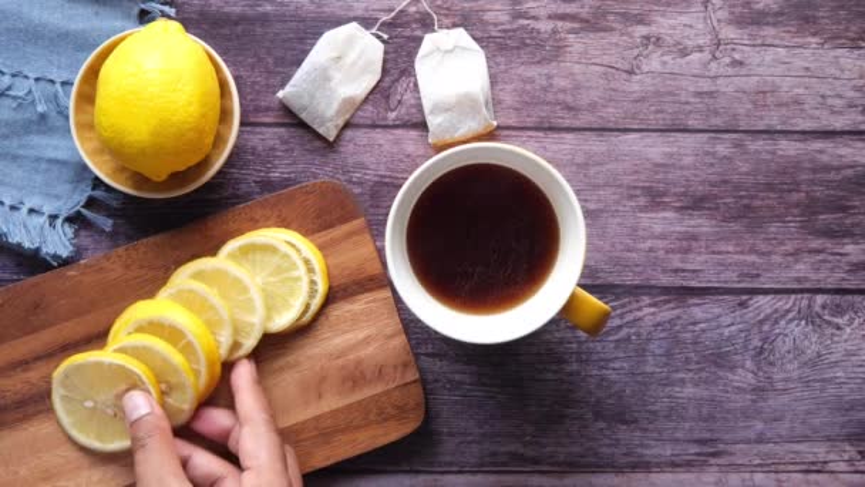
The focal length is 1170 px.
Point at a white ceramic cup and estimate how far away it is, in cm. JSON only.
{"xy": [532, 305], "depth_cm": 56.1}
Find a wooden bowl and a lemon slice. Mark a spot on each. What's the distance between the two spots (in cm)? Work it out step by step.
Wooden bowl: pixel (130, 175), depth ≈ 58.4 cm
Lemon slice: pixel (175, 336), depth ≈ 55.6 cm
Offset across the image ≈ 8.3 cm
Depth offset = 58.4 − 55.6 = 2.8 cm
Total distance = √(offset across the image² + depth offset²) = √(8.3² + 2.8²) = 8.8 cm
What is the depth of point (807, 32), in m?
0.620
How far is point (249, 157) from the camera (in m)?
0.613
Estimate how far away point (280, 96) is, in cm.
60.7
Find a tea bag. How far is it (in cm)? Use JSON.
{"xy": [335, 79], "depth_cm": 60.5}
